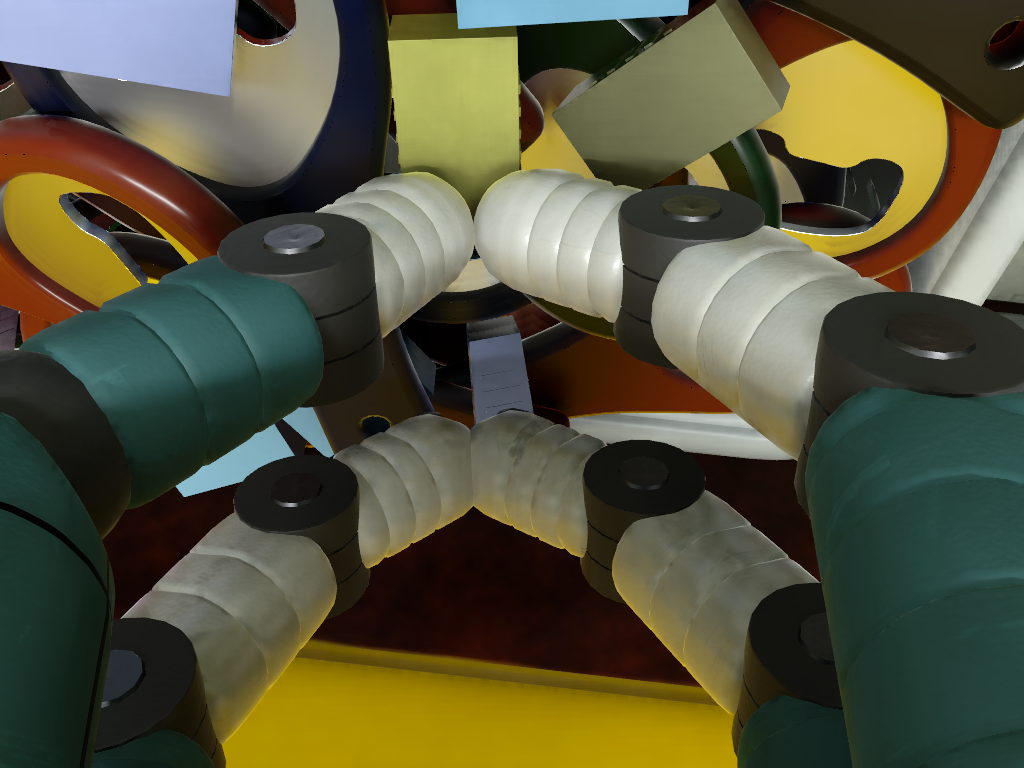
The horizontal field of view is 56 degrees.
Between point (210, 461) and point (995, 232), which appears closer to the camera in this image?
point (210, 461)

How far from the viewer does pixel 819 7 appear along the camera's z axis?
117 mm

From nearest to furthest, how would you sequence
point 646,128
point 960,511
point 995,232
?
point 960,511
point 646,128
point 995,232

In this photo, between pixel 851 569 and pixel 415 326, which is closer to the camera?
pixel 851 569

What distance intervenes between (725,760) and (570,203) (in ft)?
0.490

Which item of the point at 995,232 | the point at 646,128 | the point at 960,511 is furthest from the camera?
the point at 995,232

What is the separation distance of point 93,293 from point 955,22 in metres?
0.129

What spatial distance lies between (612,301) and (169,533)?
155 mm

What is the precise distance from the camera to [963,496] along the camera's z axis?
0.063m

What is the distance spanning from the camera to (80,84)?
127 mm

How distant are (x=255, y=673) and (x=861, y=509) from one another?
2.80 inches

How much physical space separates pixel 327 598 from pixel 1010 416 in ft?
0.267

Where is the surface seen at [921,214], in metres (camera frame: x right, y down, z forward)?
(0.065, -0.027, 0.153)

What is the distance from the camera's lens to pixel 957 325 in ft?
0.270

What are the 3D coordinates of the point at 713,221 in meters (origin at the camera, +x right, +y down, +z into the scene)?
(0.022, -0.018, 0.105)

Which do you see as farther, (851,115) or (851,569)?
(851,115)

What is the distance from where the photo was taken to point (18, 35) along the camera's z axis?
0.357 ft

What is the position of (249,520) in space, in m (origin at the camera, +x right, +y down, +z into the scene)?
(-0.033, 0.017, 0.121)

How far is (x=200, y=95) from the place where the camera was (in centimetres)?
12.9

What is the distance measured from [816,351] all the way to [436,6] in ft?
0.238

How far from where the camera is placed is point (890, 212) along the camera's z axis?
154 millimetres

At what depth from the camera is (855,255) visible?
0.528 feet

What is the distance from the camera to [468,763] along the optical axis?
0.209m
